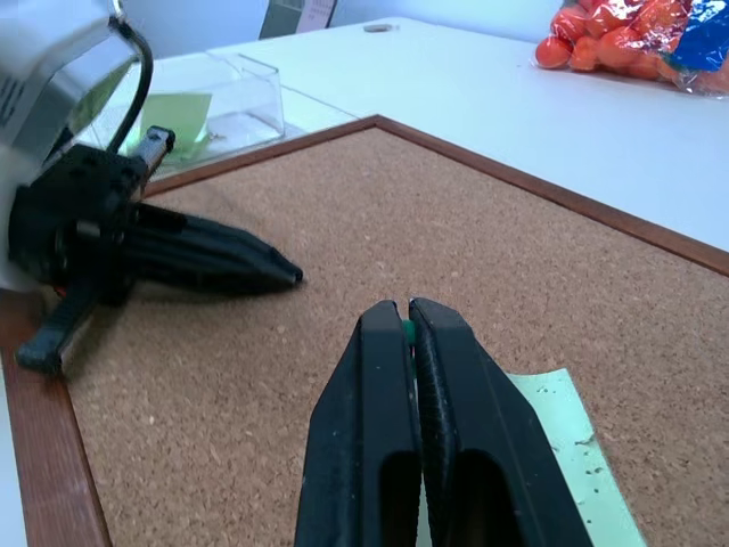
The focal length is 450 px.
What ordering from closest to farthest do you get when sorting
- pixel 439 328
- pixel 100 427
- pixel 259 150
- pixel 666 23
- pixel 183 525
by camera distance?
pixel 439 328 → pixel 183 525 → pixel 100 427 → pixel 259 150 → pixel 666 23

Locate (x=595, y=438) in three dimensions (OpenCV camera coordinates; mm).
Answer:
(76, 52, 140)

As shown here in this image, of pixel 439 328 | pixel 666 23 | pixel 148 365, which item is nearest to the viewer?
pixel 439 328

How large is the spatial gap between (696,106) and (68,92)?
0.52 metres

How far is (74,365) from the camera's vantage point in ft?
0.57

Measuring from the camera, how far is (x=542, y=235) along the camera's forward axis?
0.23 metres

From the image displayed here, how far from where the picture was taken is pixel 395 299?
198mm

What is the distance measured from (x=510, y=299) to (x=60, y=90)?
180 millimetres

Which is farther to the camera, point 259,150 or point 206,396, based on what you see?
point 259,150

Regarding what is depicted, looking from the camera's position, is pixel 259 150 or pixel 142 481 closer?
pixel 142 481

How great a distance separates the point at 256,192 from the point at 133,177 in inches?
4.16

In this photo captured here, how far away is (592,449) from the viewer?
0.14 meters

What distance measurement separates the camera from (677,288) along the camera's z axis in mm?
196

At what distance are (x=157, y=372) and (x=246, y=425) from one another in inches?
1.80

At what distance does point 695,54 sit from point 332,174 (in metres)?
0.40

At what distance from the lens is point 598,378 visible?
15.9 cm

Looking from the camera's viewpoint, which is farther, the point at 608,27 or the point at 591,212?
the point at 608,27

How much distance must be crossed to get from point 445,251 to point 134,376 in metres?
0.15

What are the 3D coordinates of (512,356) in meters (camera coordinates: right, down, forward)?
(0.060, 0.031, 0.169)

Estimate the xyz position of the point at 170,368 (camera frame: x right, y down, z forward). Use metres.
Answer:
(-0.071, 0.037, 0.171)

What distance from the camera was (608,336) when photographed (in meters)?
0.17

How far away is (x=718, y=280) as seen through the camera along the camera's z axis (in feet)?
0.66

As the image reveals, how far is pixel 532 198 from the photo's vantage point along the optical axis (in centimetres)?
26.4
